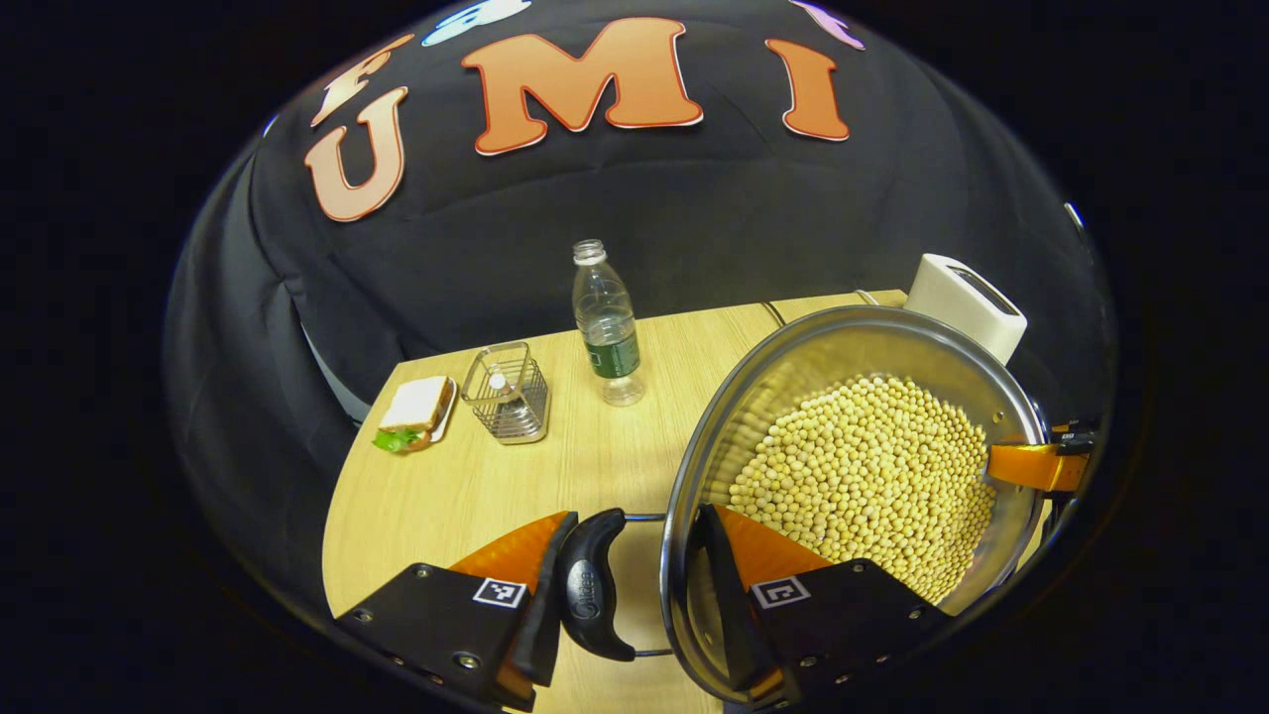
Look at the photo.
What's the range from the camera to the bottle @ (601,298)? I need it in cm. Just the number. 29.2
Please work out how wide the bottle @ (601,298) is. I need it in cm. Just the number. 5.5
